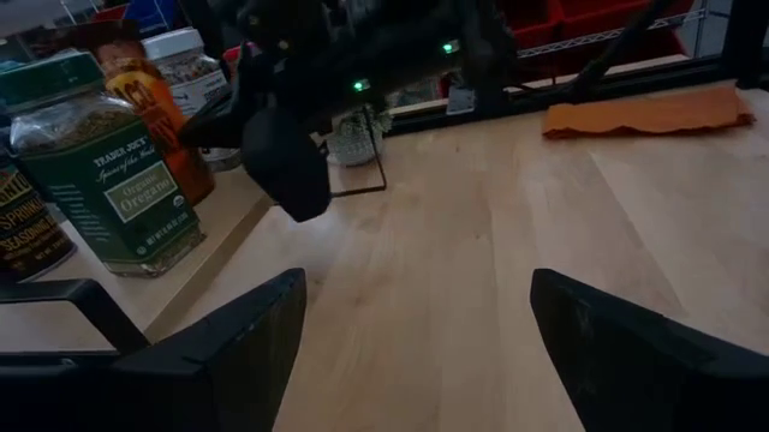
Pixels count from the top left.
Operator: Which one, up or down in the camera frame, makes the tool point straight at the green-lidded jar located at (81,143)?
A) down B) up
Robot: B) up
Operator: how far left or right do the fingers have to go to be in line with the green-lidded jar located at (81,143)
A) right 144 mm B) left 144 mm
Robot: B) left 144 mm
Operator: would 100 mm of forward travel leave the gripper short of the green-lidded jar located at (81,143)
A) Yes B) No
Robot: B) No
